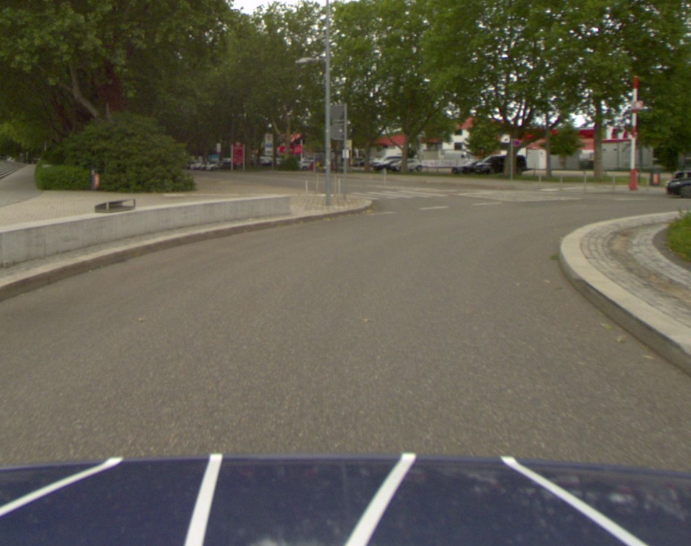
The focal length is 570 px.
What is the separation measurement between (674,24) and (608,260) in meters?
34.6

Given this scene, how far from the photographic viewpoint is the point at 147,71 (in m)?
34.9

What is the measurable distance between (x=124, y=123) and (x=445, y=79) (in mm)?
27551

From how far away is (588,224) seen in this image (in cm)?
1832

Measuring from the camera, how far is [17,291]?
6.59m

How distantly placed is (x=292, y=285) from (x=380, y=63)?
54.2 metres

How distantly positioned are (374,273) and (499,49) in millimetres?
44046

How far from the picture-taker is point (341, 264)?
10.6m

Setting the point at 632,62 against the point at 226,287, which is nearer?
the point at 226,287

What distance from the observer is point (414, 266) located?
10619mm

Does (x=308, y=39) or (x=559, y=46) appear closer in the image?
(x=559, y=46)

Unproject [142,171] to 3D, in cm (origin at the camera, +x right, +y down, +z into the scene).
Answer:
(-931, -446, 2438)

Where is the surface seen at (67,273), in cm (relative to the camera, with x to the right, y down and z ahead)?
(-405, 7, 776)

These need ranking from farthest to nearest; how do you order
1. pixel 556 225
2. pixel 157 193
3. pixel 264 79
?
pixel 264 79 → pixel 157 193 → pixel 556 225

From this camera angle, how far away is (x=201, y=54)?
25737 millimetres

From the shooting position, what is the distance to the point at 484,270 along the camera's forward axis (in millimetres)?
10247

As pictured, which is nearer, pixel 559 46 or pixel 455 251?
pixel 455 251

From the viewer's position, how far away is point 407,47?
54.8m

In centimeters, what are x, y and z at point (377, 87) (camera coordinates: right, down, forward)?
(316, -2025, 6248)

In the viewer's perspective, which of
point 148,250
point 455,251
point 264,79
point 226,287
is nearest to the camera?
point 226,287

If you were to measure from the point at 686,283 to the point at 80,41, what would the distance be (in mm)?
21823

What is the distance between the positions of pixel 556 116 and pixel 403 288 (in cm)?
3802

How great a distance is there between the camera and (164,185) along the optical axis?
987 inches
